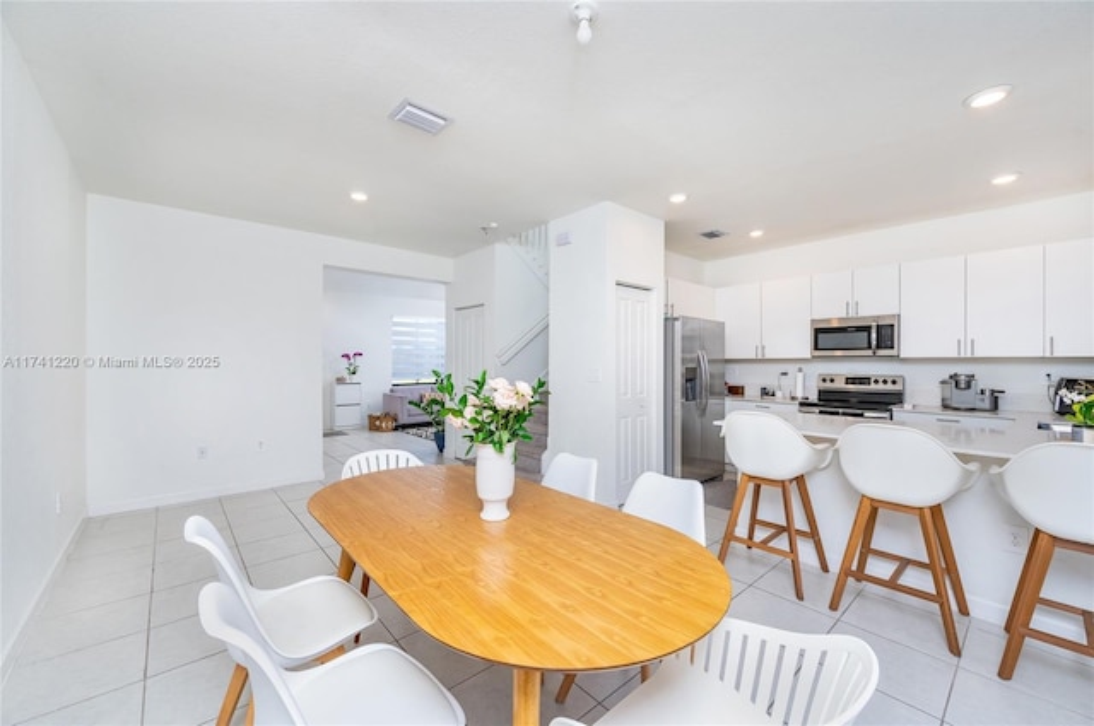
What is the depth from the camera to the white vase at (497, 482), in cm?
158.9
